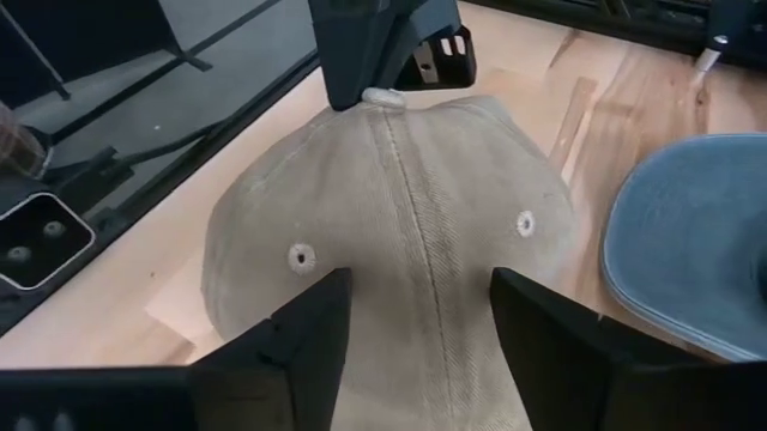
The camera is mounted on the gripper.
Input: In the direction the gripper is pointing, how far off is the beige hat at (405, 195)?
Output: Roughly 0.009 m.
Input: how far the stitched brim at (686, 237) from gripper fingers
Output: 0.197 m.
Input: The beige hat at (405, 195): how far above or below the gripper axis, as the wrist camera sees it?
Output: Around 0.023 m up, I think.
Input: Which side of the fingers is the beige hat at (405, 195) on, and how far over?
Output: 0.006 m left to line up with the beige hat at (405, 195).
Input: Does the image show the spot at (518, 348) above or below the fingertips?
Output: The spot at (518, 348) appears below the fingertips in the image.
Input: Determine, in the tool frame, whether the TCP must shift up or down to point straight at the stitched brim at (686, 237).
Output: In gripper coordinates, pointing straight at the stitched brim at (686, 237) requires the gripper to move down.
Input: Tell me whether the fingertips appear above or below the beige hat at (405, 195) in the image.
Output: In the image, the fingertips are below the beige hat at (405, 195).
